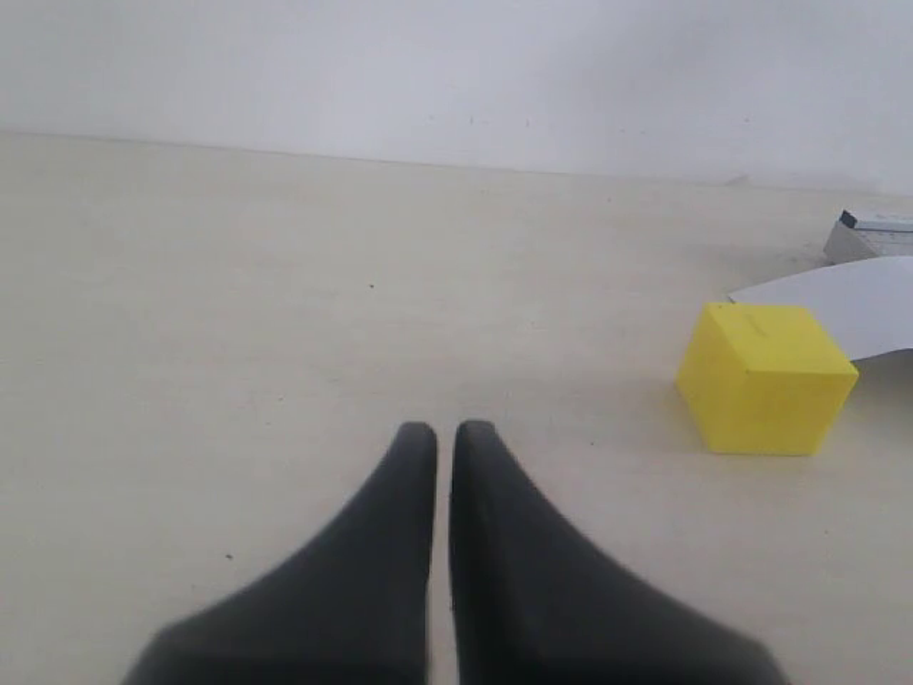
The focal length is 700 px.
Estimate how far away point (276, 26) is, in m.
0.613
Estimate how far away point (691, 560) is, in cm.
32.1
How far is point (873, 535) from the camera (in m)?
0.344
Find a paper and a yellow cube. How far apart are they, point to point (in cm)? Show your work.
Paper: at (860, 300), depth ~ 47.8 cm
Yellow cube: at (765, 381), depth ~ 35.8 cm
Difference in the image plane ~ 12.4 cm
Depth difference = 47.8 - 35.8 = 12.0 cm
Straight-line distance = sqrt(difference in the image plane**2 + depth difference**2) = sqrt(12.4**2 + 12.0**2) = 17.3 cm
